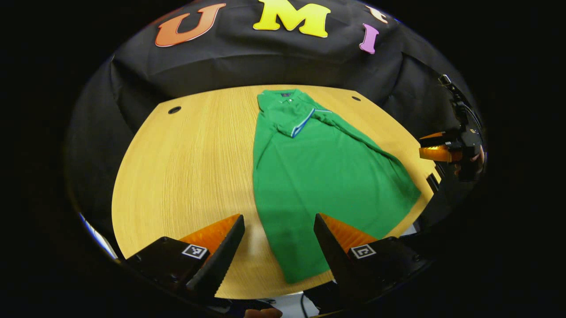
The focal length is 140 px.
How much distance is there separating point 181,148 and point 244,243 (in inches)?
9.50

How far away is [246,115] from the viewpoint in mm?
342

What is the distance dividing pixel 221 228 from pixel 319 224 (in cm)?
9.5

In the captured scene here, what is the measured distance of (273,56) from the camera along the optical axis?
0.445m

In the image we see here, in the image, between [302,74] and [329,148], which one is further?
[302,74]

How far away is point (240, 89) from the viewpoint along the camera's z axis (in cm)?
48.1

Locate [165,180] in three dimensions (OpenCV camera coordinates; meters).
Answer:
(-0.210, 0.040, 0.188)

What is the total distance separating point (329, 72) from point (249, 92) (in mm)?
450

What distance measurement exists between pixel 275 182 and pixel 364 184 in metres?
0.165

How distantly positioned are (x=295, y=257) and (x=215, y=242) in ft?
0.377

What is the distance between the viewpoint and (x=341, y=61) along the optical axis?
0.504 meters

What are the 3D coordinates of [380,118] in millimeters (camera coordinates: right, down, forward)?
(424, -206, 467)

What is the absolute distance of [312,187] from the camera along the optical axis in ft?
0.712

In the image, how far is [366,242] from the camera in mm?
76

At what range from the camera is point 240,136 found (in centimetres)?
28.3

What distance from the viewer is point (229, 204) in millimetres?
184

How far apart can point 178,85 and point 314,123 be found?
59.5 centimetres

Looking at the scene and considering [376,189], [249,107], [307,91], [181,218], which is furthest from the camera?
[307,91]

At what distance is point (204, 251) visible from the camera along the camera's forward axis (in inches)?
2.44

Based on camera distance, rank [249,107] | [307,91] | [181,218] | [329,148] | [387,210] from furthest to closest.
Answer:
[307,91] → [249,107] → [329,148] → [387,210] → [181,218]

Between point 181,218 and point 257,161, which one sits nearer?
point 181,218

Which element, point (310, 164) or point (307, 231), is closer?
point (307, 231)

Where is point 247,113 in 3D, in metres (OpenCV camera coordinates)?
(-0.091, -0.145, 0.350)
